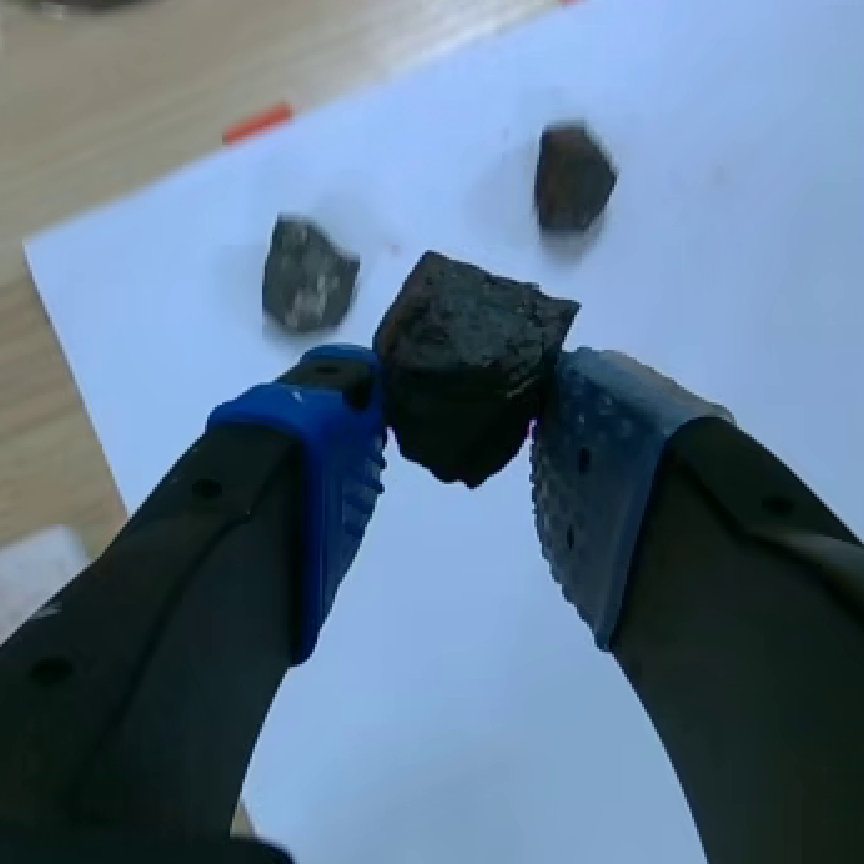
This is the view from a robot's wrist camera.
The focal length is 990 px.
Operator: Compared to the dark angular mineral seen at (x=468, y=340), does the dark grey mineral chunk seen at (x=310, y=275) lie to the left or the right in this wrist-camera image?
Robot: left
Operator: Is the dark grey mineral chunk too wide to grasp if the fingers open to 0.009 m?
Robot: yes
Operator: So to get the dark grey mineral chunk to the dark angular mineral, are we moving it closer to the camera or farther from the camera?
Robot: closer
